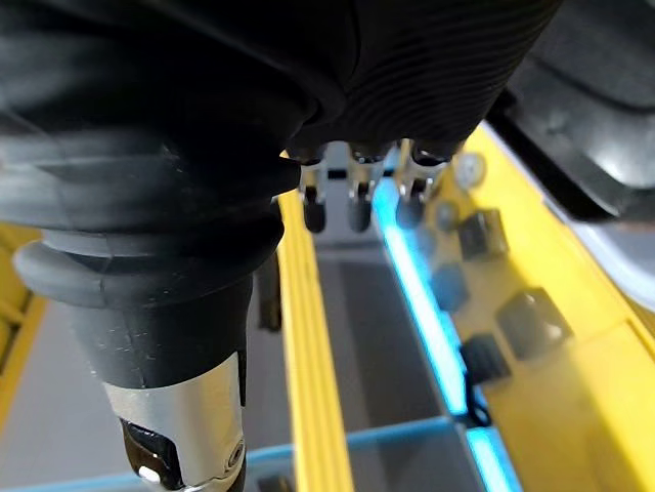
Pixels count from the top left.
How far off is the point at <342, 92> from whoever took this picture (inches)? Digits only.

2.7

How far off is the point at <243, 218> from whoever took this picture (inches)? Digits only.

2.6

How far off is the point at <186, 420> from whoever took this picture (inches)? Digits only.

3.4

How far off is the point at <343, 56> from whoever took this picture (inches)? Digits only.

2.4

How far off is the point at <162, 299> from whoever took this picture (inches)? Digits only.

2.5

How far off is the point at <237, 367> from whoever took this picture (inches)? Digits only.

3.7

